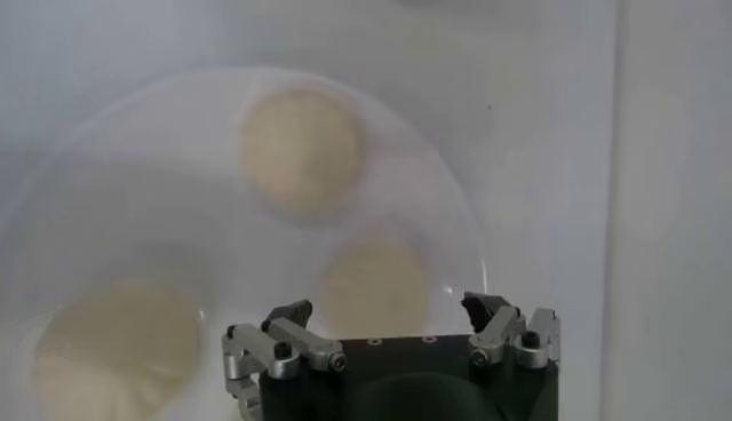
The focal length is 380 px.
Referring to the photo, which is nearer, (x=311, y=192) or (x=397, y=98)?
(x=311, y=192)

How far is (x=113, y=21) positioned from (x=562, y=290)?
425 mm

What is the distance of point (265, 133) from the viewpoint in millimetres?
266

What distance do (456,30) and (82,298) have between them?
1.160 ft

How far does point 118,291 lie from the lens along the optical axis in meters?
0.232

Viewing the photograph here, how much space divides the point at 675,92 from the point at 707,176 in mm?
106

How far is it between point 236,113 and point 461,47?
212mm

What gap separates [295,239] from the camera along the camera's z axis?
27.5 cm

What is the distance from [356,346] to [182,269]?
149 mm

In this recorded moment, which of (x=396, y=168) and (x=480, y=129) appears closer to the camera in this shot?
(x=396, y=168)

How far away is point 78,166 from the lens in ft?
0.749

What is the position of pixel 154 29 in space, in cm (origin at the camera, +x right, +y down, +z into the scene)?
(-14.6, -12.9, 25.5)

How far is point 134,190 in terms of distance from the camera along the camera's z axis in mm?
239

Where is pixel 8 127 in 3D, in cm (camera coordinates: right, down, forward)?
(-21.5, -5.4, 22.3)

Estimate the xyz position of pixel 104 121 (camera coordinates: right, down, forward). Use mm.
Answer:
(-167, -61, 236)

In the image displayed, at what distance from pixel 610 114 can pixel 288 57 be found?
1.116 ft

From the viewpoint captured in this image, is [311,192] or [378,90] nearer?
[311,192]

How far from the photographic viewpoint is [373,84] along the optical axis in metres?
0.309

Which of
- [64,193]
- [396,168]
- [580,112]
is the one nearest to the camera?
[64,193]

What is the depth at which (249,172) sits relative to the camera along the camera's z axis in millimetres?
265

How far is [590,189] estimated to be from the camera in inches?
15.16

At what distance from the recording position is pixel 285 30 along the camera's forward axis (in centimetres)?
28.7

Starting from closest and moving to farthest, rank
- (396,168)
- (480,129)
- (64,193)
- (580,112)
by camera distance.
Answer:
1. (64,193)
2. (396,168)
3. (480,129)
4. (580,112)
